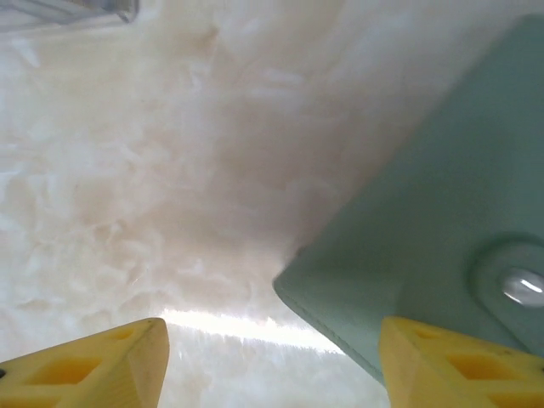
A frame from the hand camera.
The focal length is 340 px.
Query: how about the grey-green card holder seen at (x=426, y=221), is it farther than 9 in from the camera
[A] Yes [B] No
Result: [B] No
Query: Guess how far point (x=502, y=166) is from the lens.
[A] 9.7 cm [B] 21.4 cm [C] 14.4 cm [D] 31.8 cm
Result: [A] 9.7 cm
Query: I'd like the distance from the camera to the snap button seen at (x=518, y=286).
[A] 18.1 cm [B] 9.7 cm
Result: [B] 9.7 cm
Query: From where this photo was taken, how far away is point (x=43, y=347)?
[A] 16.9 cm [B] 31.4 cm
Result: [A] 16.9 cm
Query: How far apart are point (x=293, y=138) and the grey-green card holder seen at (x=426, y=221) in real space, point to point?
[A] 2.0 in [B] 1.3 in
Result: [A] 2.0 in
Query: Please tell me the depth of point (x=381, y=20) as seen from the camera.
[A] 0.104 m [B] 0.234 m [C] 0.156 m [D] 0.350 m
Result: [A] 0.104 m
